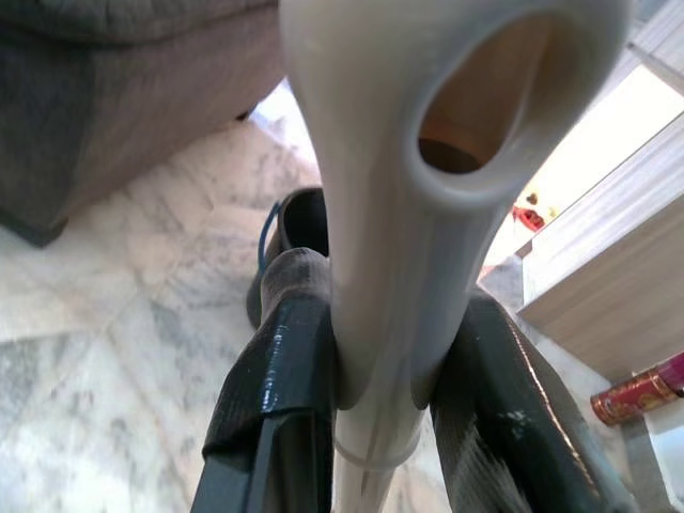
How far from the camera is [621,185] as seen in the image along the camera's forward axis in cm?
143.8

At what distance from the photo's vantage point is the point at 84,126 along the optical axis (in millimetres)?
596

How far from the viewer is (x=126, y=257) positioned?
0.886 meters

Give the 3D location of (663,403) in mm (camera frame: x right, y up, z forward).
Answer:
(924, -446, 1251)

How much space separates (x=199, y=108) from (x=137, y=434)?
61.4cm

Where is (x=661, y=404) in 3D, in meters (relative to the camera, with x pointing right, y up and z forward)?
(0.922, -0.452, 1.256)

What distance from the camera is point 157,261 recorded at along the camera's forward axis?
36.00 inches

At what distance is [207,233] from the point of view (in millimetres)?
1028

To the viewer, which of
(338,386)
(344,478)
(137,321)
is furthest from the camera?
(137,321)

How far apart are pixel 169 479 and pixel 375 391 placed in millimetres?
760

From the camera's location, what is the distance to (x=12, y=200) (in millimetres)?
728

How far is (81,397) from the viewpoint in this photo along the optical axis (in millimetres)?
696

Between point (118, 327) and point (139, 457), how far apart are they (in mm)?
238

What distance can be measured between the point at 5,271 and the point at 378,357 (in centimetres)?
92.3

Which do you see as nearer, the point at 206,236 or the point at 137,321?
the point at 137,321

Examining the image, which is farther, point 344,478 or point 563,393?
point 344,478

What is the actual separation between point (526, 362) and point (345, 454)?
5.9 cm

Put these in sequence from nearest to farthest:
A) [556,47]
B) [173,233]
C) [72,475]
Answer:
1. [556,47]
2. [72,475]
3. [173,233]

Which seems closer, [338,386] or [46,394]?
[338,386]

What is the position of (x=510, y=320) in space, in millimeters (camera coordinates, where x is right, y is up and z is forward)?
(28, -12, 72)

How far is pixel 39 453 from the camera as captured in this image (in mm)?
626

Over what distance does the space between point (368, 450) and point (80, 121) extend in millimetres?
653

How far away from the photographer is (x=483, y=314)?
0.070m
